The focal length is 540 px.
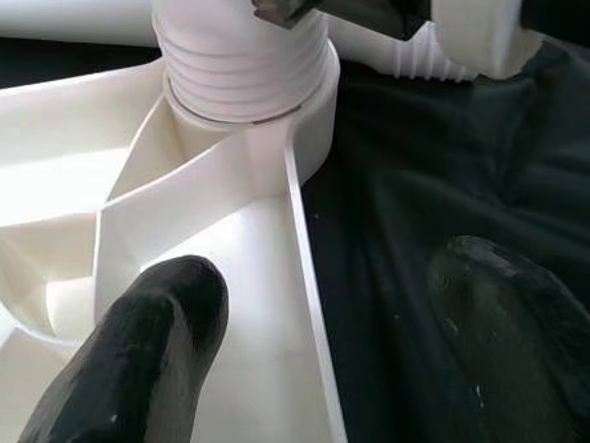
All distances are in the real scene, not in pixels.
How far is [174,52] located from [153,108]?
1.17 inches

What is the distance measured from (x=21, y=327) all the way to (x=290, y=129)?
0.302ft

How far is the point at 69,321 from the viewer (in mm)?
156

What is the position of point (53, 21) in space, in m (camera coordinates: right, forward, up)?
(-0.096, 0.209, 0.080)

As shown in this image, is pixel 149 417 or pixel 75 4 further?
pixel 75 4

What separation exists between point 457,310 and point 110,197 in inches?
4.02

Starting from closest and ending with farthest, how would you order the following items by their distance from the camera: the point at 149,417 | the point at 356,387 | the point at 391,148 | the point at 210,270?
the point at 149,417
the point at 210,270
the point at 356,387
the point at 391,148

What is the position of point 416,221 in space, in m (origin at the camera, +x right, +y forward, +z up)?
(0.039, 0.174, 0.000)

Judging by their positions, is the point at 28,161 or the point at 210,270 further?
the point at 28,161

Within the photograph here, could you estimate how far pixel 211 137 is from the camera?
167 mm

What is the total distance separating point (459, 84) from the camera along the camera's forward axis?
0.683 ft

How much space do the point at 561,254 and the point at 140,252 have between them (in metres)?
0.127

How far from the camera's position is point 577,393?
0.204ft

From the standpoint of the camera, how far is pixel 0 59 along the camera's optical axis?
22.0cm

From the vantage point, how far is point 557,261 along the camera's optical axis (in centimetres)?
16.3

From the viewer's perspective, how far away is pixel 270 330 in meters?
0.158

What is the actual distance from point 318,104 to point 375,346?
0.073 meters

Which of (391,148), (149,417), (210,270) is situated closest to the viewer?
(149,417)

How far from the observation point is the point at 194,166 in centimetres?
15.9

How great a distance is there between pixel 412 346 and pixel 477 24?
100mm

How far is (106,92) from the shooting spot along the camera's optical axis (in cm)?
17.9

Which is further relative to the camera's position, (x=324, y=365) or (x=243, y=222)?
(x=243, y=222)

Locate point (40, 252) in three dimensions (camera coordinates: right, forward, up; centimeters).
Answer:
(-7.5, 15.8, -0.9)
